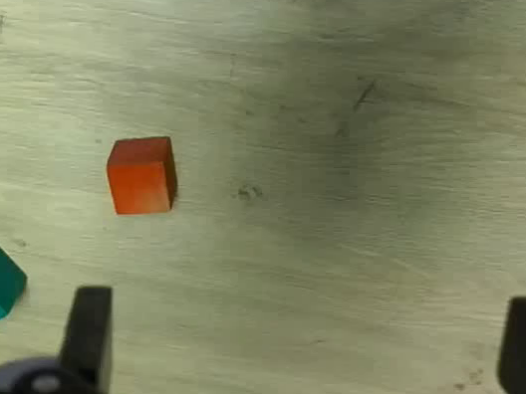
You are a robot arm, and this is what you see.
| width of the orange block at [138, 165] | 46 mm |
